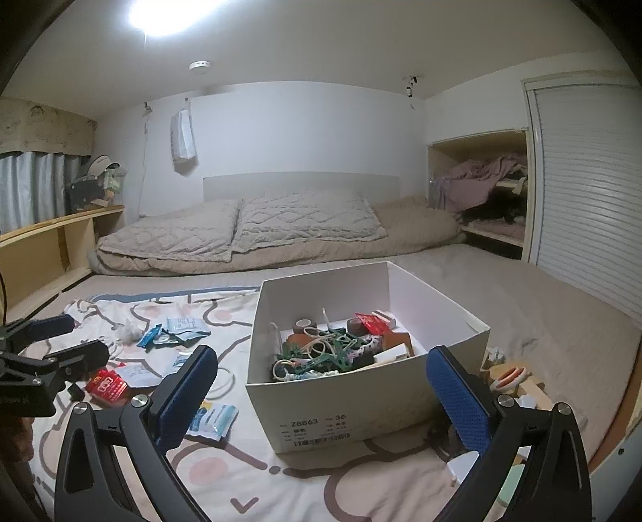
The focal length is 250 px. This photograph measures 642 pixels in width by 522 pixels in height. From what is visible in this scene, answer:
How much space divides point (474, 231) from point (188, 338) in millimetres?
1355

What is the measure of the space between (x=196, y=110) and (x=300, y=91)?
2.004ft

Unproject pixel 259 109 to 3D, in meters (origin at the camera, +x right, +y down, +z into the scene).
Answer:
(-0.354, -0.935, 1.122)

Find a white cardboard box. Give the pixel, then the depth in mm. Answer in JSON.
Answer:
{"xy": [321, 410], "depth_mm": 213}

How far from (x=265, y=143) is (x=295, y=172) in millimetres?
242

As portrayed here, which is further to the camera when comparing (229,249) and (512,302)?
(229,249)

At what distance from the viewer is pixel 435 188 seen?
4.556 ft

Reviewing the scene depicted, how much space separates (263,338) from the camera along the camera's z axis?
0.350 metres

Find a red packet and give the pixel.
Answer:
[106,386]

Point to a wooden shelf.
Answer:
(48, 249)

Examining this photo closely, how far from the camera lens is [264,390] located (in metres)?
0.196

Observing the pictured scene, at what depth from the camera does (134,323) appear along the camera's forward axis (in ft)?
1.618

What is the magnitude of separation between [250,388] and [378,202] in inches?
55.45

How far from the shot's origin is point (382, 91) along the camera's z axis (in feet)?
3.953

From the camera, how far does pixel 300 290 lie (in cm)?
49.3

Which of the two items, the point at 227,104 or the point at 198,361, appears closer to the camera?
the point at 198,361

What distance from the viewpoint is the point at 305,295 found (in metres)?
0.498

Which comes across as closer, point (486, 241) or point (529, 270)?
point (529, 270)

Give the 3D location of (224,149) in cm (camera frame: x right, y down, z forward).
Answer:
(-54.3, -70.1, 115.9)

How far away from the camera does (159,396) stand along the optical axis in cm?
6.5
